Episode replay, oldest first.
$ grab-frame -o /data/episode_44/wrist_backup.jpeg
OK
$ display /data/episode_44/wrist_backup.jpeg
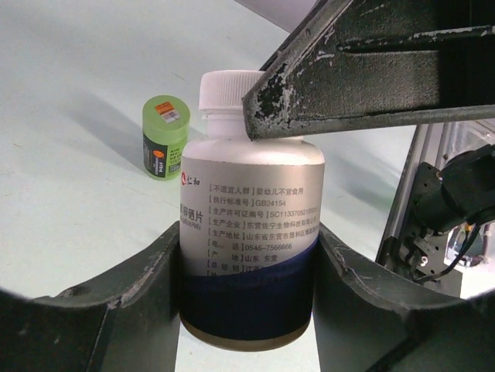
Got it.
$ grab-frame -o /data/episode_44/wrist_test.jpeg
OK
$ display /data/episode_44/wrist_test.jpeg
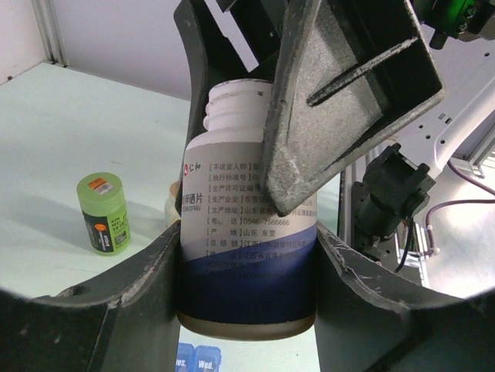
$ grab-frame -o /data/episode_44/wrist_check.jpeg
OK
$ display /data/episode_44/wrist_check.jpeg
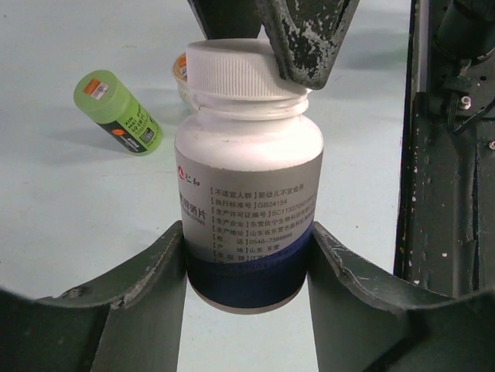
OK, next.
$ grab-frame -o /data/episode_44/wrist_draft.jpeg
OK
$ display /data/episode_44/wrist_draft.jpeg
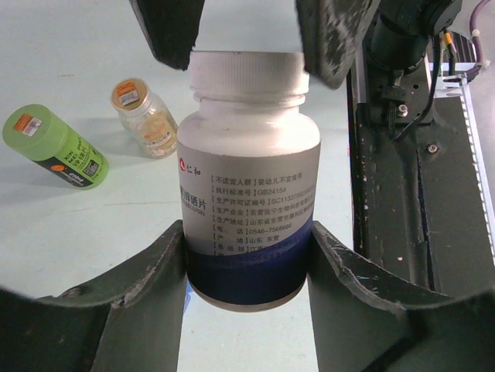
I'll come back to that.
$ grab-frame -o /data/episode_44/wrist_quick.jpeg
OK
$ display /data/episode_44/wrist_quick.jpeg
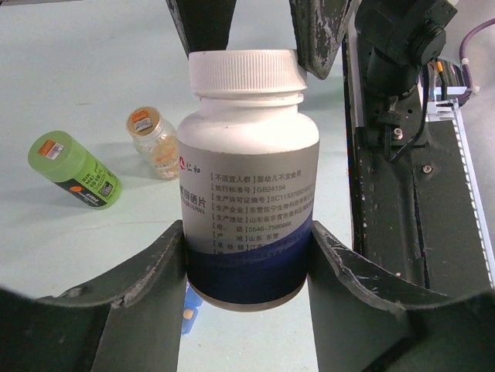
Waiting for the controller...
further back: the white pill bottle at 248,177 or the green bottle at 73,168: the green bottle
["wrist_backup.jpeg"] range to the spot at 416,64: 9.7cm
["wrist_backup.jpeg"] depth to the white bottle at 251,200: 10.3cm
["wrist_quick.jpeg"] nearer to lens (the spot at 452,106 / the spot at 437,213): the spot at 437,213
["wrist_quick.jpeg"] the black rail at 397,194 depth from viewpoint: 37.5cm
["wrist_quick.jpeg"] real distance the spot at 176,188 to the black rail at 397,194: 26.7cm
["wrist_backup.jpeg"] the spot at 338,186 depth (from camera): 50.1cm
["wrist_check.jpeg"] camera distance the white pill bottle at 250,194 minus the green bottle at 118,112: -24.5cm
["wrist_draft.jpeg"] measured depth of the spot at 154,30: 11.3cm
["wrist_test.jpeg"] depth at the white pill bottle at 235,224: 10.3cm
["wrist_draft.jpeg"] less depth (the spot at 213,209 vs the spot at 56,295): the spot at 213,209
